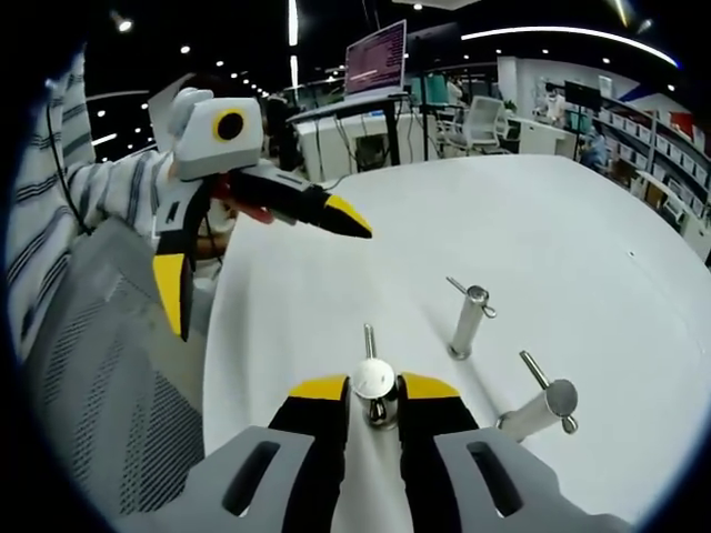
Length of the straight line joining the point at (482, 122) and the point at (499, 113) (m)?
Roughly 0.250m in a straight line.
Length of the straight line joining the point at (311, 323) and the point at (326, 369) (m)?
Roughly 0.048m in a straight line.
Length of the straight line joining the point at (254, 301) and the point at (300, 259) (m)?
Roughly 0.076m in a straight line.
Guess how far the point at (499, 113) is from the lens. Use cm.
Approximately 169.6cm.
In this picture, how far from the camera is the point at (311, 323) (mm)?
Roughly 199mm from the viewpoint.
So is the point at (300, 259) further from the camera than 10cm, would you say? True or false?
True.
